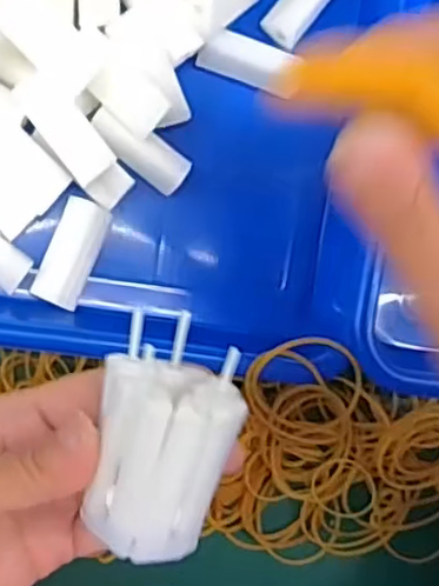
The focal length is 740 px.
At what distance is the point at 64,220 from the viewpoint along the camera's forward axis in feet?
1.05

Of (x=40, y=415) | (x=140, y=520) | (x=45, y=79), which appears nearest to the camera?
(x=140, y=520)

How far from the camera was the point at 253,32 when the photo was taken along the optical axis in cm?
34.8

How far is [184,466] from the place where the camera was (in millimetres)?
214

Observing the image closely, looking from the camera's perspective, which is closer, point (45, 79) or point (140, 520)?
point (140, 520)

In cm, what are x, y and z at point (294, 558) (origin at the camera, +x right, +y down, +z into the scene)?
(3.7, 12.9, 35.4)

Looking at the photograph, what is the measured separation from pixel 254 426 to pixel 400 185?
158 mm

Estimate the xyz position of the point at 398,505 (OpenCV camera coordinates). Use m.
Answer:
(0.088, 0.106, 0.369)

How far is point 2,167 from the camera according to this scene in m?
0.31

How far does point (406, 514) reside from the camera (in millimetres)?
370

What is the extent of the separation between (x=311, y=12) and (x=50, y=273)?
16.0cm

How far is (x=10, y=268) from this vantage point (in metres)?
0.31

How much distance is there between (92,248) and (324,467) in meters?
0.15

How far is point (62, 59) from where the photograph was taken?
294mm

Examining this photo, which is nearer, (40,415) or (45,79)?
(40,415)

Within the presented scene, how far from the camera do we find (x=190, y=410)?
212mm

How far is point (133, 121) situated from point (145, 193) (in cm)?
3.5

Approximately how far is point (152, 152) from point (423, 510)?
219mm

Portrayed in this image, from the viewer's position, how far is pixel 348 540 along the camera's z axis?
363 millimetres

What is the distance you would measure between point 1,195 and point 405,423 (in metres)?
0.21

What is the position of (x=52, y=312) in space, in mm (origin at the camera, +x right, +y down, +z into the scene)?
(-73, 8, 319)

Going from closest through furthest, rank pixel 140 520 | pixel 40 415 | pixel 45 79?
pixel 140 520 < pixel 40 415 < pixel 45 79
